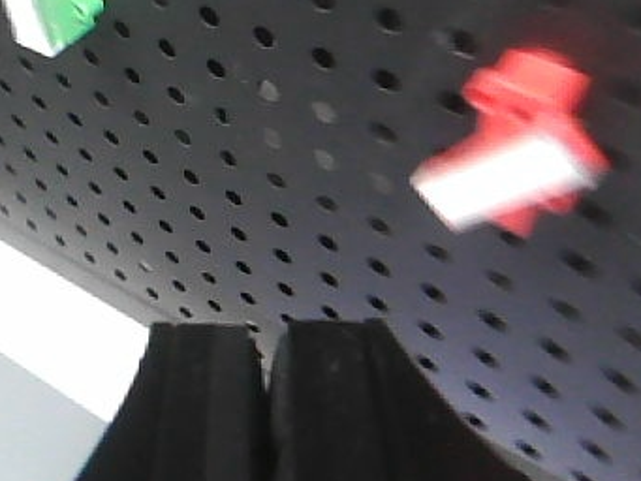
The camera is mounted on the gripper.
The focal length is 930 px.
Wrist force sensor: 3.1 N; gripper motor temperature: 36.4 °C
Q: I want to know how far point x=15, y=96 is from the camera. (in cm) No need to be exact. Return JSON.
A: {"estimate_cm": 32}
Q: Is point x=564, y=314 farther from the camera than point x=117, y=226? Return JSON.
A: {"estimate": false}
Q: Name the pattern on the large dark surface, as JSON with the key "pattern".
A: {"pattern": "regular grid of round holes"}
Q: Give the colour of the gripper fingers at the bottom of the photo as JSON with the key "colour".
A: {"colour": "black"}
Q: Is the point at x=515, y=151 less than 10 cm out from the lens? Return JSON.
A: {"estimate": false}
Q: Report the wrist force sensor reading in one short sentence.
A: The wrist force sensor reads 3.1 N.
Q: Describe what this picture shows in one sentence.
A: A close, tilted view of a dark perforated board with a blurry red and white object on it, part of a green and white object at the top left, and dark gripper fingers at the bottom.
